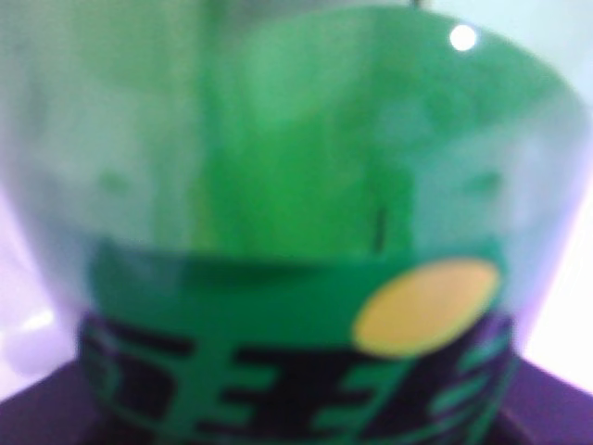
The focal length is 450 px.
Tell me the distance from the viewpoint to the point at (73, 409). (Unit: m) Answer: 0.063
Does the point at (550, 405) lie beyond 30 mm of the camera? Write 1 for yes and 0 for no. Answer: 1
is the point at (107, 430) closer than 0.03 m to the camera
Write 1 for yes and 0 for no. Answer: 0
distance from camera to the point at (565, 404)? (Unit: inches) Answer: 2.5
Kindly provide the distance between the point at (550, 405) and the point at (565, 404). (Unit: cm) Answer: 0.2
